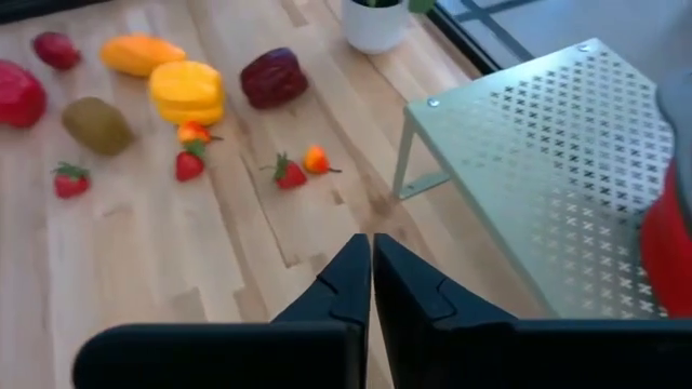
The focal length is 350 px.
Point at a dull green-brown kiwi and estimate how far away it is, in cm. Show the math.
Position in the image: (94, 123)
Endpoints: (81, 143), (116, 108)
Apparent span = √((116 − 81)² + (143 − 108)²) = 49 px
Physical span ≈ 5.6 cm
Depth = focal length × physical span / apparent span = 350 × 5.6 / 49 = 40.0 cm
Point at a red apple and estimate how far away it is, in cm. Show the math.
Position in the image: (54, 48)
Endpoints: (44, 62), (68, 38)
Apparent span = √((68 − 44)² + (62 − 38)²) = 34 px
Physical span ≈ 4.8 cm
Depth = focal length × physical span / apparent span = 350 × 4.8 / 34 = 49.4 cm
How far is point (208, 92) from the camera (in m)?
0.416
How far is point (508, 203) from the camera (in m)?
0.249
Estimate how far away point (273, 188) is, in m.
0.410
